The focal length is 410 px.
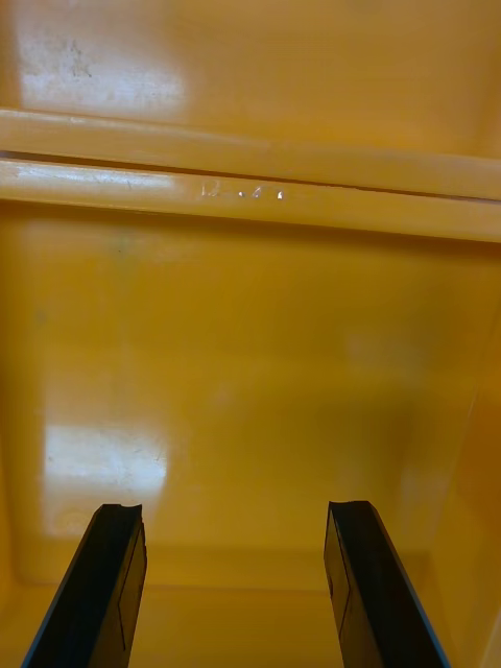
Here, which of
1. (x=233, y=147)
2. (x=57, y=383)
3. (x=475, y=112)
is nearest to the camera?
(x=233, y=147)

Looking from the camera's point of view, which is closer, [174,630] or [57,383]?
[57,383]

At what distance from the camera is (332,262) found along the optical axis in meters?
0.231

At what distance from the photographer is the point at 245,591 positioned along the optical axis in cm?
30.3

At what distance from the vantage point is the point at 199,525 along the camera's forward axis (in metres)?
0.283

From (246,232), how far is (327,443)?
14.4 cm

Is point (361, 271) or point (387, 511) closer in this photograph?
point (361, 271)

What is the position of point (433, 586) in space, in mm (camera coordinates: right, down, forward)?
(138, 188, 290)

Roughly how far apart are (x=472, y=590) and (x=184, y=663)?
7.50 inches

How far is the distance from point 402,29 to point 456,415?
0.222 metres

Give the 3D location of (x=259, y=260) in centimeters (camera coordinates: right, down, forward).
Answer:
(1.1, -3.5, 22.9)

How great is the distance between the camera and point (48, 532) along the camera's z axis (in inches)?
11.14

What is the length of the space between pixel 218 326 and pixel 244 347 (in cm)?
2.0

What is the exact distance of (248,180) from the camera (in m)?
0.156

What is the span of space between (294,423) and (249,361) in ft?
0.169

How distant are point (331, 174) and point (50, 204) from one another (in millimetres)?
111

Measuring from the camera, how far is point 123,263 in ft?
0.747

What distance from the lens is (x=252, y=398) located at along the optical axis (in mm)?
255

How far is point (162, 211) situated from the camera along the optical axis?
160 millimetres

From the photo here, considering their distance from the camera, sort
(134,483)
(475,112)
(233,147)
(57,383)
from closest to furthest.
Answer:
(233,147) < (475,112) < (57,383) < (134,483)

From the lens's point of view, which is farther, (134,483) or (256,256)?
(134,483)

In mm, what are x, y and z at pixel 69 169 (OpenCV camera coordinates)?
(-64, -58, 154)

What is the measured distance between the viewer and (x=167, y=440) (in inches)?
10.32
